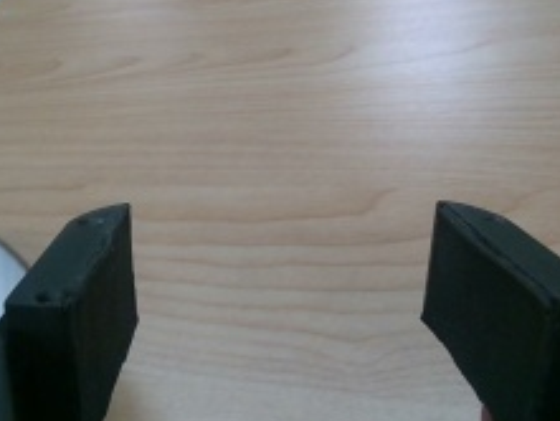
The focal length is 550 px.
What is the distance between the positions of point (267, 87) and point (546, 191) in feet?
0.438

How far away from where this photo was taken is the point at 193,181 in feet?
0.790

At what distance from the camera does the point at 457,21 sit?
29.1 cm

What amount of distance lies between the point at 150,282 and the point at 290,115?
0.104 meters

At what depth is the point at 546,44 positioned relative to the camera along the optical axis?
271mm

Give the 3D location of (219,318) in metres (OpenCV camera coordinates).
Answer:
(-0.022, 0.039, 0.198)

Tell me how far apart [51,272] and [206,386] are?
0.120 metres

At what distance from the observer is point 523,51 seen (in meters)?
0.270

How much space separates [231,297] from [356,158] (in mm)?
82

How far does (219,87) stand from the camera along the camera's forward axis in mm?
280

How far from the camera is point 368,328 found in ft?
0.624

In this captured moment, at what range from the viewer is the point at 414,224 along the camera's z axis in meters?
0.215

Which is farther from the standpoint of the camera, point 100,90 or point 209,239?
point 100,90

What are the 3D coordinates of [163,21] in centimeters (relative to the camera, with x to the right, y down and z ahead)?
(-7.0, -11.3, 32.5)

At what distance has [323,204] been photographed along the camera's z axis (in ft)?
0.739

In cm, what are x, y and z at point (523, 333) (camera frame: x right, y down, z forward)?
(3.3, 1.7, 7.7)

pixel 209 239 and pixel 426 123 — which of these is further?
pixel 426 123

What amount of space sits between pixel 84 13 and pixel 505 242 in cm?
32.7

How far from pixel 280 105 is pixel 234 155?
0.124 ft

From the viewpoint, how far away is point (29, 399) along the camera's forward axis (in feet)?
0.224

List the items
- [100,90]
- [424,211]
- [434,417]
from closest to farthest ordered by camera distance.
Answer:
[434,417] < [424,211] < [100,90]

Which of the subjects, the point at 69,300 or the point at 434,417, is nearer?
the point at 69,300

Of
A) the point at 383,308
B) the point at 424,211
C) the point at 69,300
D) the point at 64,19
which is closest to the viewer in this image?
the point at 69,300
